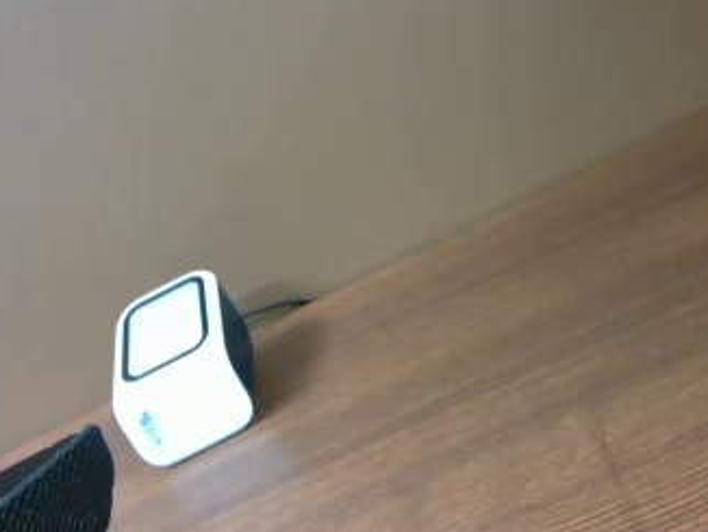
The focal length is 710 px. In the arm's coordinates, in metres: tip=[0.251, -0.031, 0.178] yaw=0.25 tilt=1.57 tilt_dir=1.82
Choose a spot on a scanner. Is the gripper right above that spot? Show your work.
Scanner: pixel (185, 363)
Where the gripper would land: below the image
Offset right in the image: about -0.264 m
Offset up in the image: about 0.328 m
Image right, in the arm's axes = (cos(yaw), sin(yaw)) = (cos(0.25), sin(0.25)) = (0.969, 0.247)
Image up, in the arm's axes = (-sin(yaw), cos(yaw)) = (-0.247, 0.969)
Move = offset right * image right + offset up * image up = -0.264 * (0.969, 0.247) + 0.328 * (-0.247, 0.969) = (-0.337, 0.253) m
Goal = tip + move = (0.251, -0.031) + (-0.337, 0.253) = (-0.086, 0.222) m
Length of the move = sqrt((-0.337)^2 + 0.253^2) = 0.421 m
Lined up (within 0.02 m)? 0.421 >= 0.02, so no
